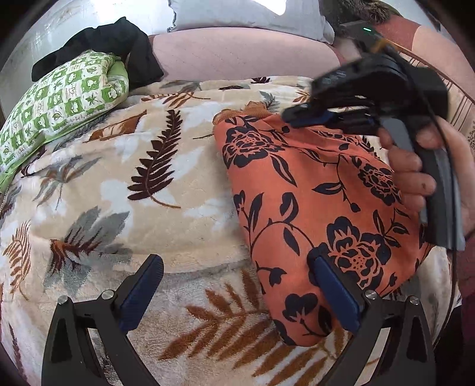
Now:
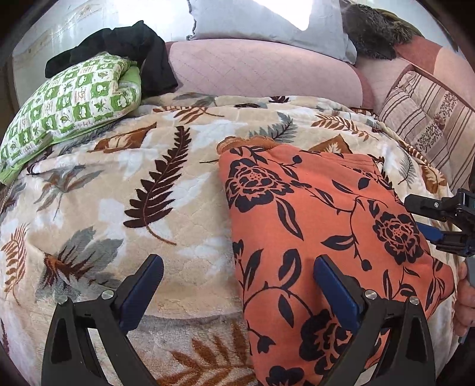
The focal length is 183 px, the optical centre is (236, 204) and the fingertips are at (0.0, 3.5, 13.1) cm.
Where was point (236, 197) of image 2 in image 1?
[234, 156]
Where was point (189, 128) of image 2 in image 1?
[179, 110]
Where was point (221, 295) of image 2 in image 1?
[228, 245]
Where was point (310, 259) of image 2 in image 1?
[304, 201]
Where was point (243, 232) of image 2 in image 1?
[243, 184]
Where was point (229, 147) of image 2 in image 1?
[224, 117]
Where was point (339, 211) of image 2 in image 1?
[325, 164]
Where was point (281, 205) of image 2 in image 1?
[275, 159]
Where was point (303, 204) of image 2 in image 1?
[294, 158]
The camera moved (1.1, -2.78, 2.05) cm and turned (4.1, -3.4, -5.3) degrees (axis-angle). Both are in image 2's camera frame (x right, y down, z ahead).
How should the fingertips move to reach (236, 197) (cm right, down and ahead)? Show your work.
Match in image 1: (234, 156)
Lens distortion: small
Corrected for the turn = (234, 156) rotated by (-4.1, 3.4, 5.3) degrees = (249, 170)
Parallax in y = 170 − 197 = -27 px
Pixels from centre = 170 − 204 = -34 px
Depth = (focal length × move down − pixels from centre × move ahead) ÷ parallax = (183 × (-2.78) − (-34) × 2.05) ÷ (-27) = (-508.74 − (-69.7)) ÷ (-27) = -439.04 ÷ (-27) = 16.3 cm
Right of the camera = (x − centre x) × depth ÷ focal length = (236 − 236) × 16.3 ÷ 183 = 0.0 cm
Down from the camera = (y − centre y) × depth ÷ focal length = (197 − 204) × 16.3 ÷ 183 = -0.6 cm
Offset = (right, down, depth) − fingertips = (0.0, -0.6, 16.3) − (0.0, 3.5, 13.1) = (0.0, -4.1, 3.2) cm
Between the fingers? no
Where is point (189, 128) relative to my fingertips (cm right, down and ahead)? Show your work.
Match in image 1: (179, 110)
Lens distortion: too large to triangulate
Depth by eye ≈ 30.2 cm
Right of the camera ≈ -8.5 cm
Down from the camera ≈ -13.8 cm
Offset = (right, down, depth) − fingertips = (-8.5, -13.8, 30.2) − (0.0, 3.5, 13.1) = (-8.5, -17.3, 17.1) cm
Between the fingers? no
